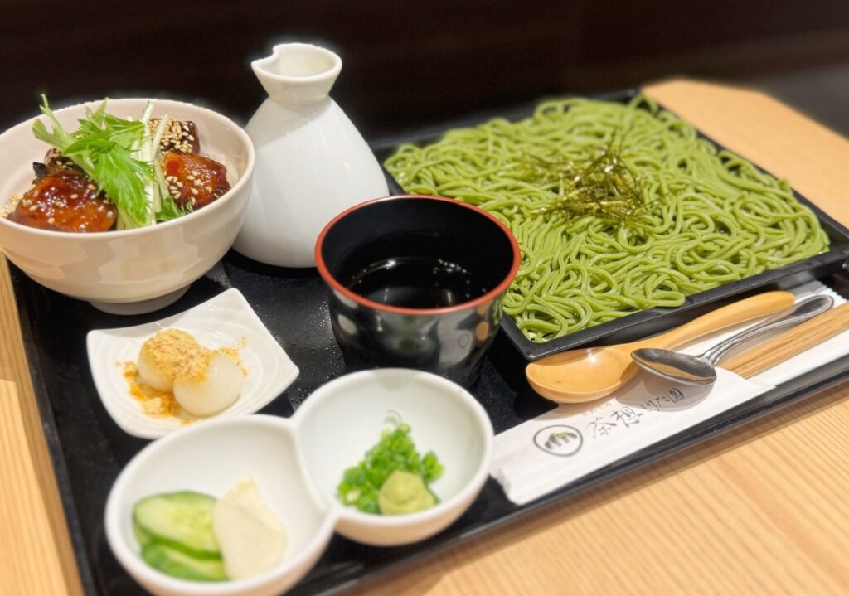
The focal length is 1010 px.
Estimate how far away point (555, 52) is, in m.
0.726
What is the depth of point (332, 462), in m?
0.396
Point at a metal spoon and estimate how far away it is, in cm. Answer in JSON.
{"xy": [712, 356], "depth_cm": 46.2}
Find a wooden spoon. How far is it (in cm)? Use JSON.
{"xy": [619, 363], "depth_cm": 44.9}
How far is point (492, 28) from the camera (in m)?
0.682
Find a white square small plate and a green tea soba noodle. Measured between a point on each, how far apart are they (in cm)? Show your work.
White square small plate: at (210, 335), depth ≈ 44.6 cm
Green tea soba noodle: at (609, 249), depth ≈ 52.9 cm
Offset across the image ≈ 19.7 cm
Depth offset = 52.9 - 44.6 = 8.3 cm
Distance = sqrt(offset across the image^2 + depth offset^2) = sqrt(19.7^2 + 8.3^2) = 21.4 cm
